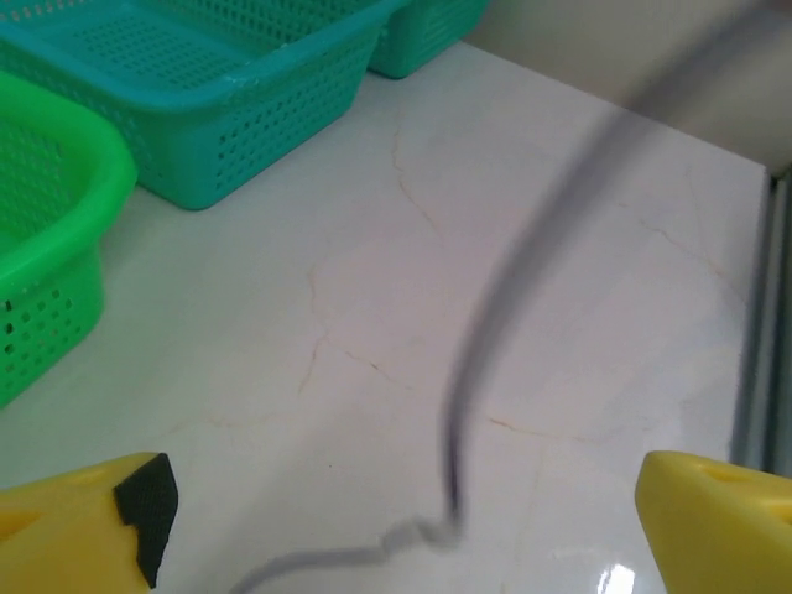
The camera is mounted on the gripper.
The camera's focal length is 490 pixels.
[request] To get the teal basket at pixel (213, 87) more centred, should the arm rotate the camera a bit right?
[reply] no
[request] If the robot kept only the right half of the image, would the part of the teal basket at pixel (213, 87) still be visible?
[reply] no
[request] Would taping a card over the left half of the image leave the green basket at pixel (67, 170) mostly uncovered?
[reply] no
